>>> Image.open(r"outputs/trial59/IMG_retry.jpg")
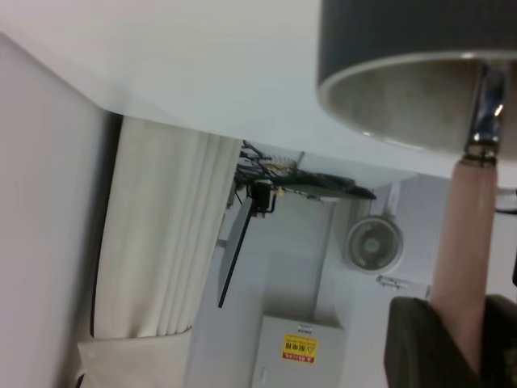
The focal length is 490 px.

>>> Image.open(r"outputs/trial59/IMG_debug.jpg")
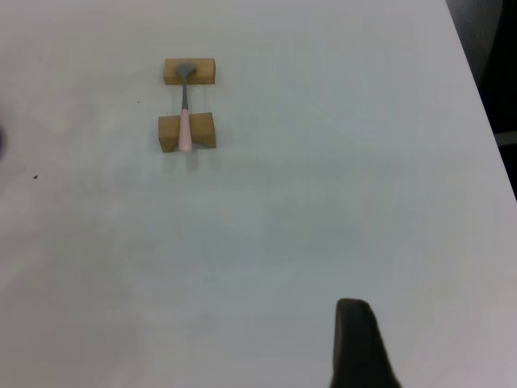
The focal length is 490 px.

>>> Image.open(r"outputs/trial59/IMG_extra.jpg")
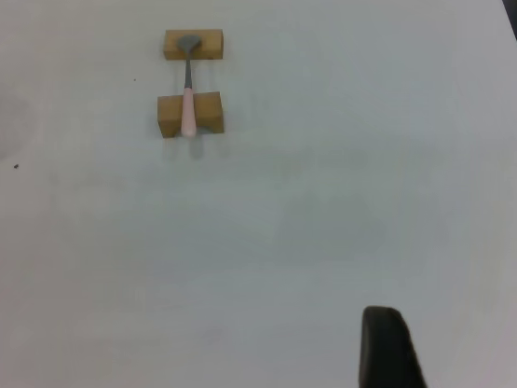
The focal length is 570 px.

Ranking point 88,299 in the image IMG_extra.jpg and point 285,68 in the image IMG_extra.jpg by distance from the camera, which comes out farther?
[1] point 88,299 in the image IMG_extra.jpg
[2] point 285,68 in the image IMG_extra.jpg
[2]
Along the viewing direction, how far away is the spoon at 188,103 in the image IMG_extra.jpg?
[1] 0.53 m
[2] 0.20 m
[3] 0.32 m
[1]
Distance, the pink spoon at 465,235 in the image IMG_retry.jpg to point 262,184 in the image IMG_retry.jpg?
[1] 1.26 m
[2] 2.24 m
[2]
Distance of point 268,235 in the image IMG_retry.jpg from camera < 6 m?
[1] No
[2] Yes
[2]
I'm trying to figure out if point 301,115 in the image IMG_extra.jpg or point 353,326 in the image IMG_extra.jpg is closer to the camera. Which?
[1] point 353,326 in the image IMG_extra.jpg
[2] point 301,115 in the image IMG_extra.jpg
[1]
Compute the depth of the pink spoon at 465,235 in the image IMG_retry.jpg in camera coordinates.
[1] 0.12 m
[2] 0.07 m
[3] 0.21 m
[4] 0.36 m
[1]
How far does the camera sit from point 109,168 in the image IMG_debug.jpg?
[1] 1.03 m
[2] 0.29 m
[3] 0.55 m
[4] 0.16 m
[3]
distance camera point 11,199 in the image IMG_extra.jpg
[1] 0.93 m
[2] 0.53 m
[2]
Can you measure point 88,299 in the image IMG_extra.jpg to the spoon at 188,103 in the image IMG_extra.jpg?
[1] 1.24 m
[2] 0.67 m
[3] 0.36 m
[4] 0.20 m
[4]
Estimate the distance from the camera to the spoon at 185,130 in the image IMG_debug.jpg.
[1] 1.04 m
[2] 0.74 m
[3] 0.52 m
[3]
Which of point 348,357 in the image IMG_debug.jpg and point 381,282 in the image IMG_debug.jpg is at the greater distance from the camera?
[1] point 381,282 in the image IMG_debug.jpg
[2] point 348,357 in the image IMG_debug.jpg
[1]
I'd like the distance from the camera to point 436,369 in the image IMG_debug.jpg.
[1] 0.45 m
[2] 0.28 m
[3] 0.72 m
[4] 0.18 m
[1]
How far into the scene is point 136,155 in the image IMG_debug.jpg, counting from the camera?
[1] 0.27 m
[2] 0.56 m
[2]
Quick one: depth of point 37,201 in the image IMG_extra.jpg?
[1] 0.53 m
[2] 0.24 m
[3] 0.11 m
[1]
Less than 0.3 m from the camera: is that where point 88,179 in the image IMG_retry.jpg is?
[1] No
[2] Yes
[1]
